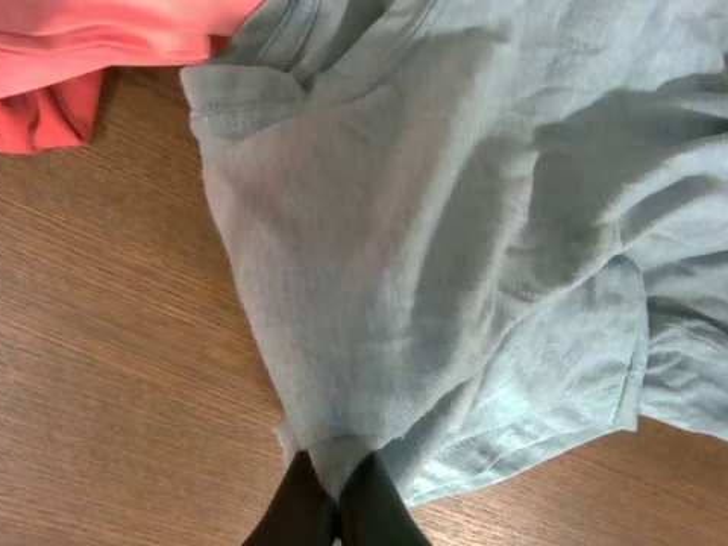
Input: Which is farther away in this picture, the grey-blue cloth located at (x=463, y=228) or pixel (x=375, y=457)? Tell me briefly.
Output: The grey-blue cloth located at (x=463, y=228), I'd say.
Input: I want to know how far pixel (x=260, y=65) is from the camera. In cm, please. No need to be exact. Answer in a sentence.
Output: Pixel (x=260, y=65) sits about 17 cm away.
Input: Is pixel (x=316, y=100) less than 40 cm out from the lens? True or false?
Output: true
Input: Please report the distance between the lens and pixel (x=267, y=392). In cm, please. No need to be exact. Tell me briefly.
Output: Depth: 21 cm.
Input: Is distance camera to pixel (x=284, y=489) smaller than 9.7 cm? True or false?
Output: true
